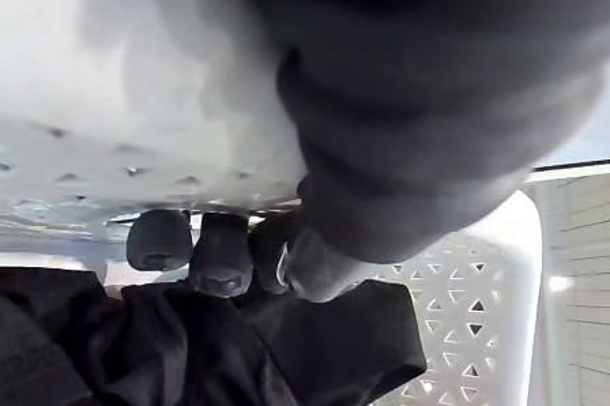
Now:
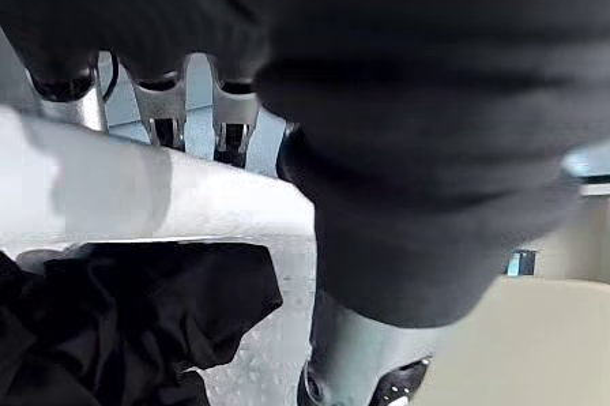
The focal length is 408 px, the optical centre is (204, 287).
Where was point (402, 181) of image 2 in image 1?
on the gripper
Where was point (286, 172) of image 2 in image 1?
on the gripper
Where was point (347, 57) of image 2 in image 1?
on the gripper
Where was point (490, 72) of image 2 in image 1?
on the gripper
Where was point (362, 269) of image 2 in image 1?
on the gripper
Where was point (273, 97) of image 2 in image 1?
on the gripper
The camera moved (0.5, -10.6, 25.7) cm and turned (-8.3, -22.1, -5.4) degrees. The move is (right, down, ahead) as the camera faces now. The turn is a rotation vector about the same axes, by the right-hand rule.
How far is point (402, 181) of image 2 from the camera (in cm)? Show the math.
In image 1: it moves with the camera, so can't triangulate
Estimated depth ≈ 5.3 cm
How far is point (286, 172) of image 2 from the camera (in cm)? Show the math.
In image 1: it moves with the camera, so can't triangulate
Estimated depth ≈ 7.0 cm
